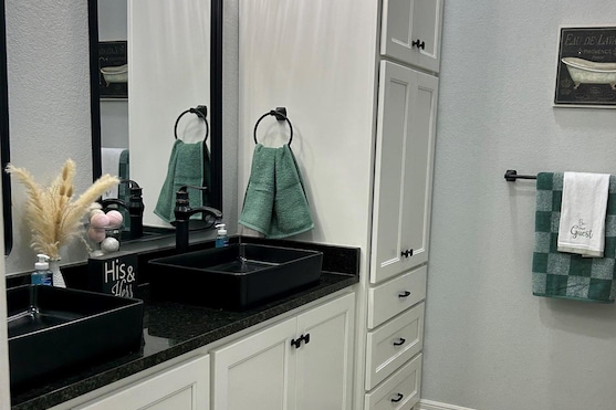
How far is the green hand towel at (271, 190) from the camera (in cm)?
274.8
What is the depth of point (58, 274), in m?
1.862
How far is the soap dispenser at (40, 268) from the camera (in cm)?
182.9
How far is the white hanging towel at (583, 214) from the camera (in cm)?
300.6
